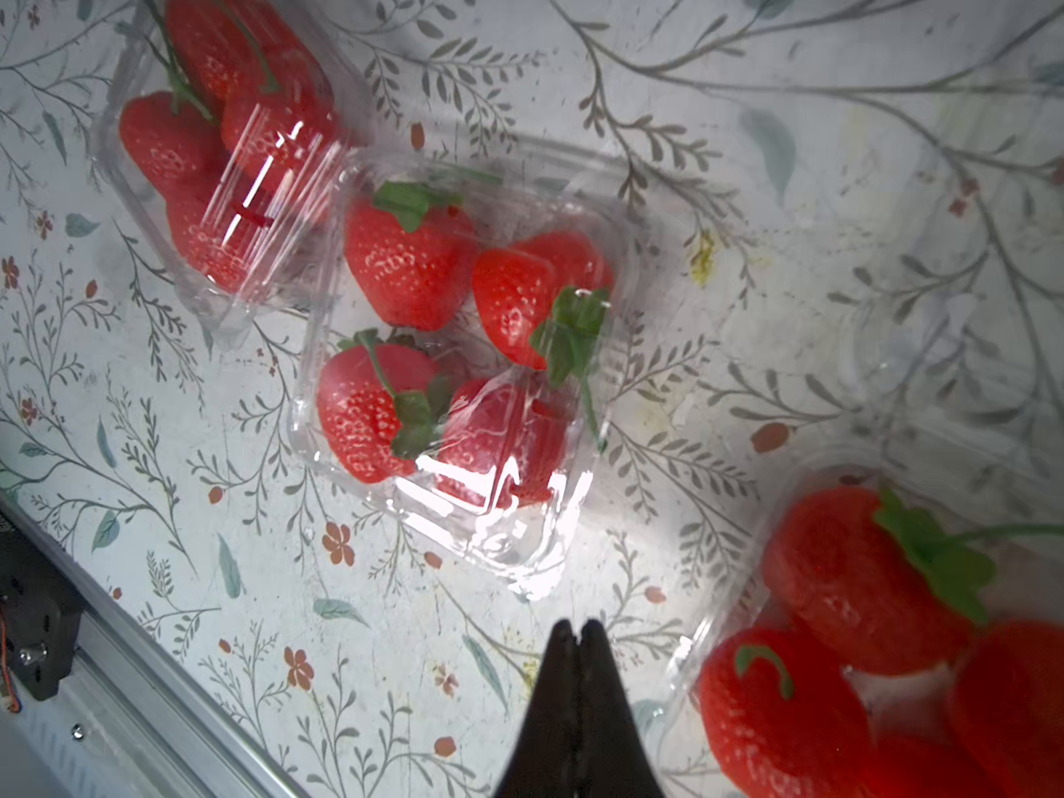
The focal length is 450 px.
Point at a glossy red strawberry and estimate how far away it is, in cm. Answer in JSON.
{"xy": [783, 713], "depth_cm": 10.5}
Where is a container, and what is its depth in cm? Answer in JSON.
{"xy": [228, 189], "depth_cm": 14.6}
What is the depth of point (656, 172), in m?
0.14
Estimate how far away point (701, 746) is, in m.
0.14
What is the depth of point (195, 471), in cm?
21.9
